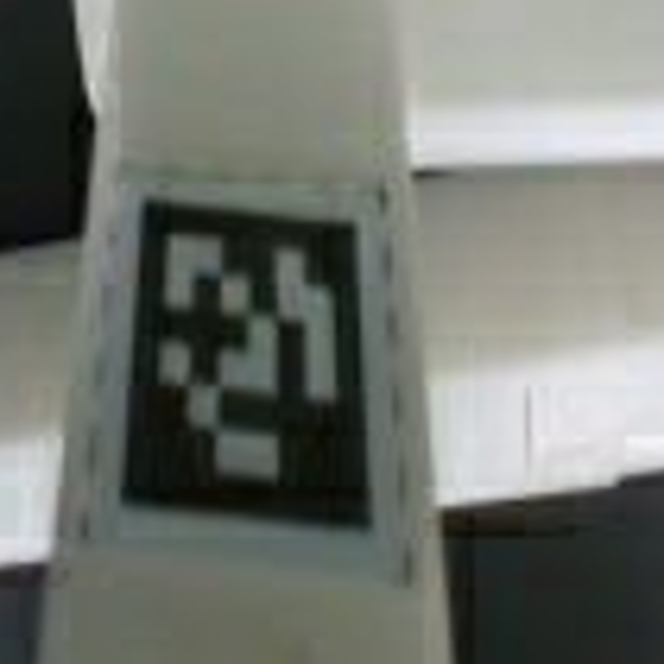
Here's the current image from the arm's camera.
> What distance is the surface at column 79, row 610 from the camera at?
7.5 centimetres
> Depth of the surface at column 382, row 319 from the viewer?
9.0 centimetres
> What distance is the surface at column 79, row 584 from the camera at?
7.5 centimetres
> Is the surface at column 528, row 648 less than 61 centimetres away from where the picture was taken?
yes
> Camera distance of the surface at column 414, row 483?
8.4 centimetres
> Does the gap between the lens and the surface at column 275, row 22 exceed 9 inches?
no
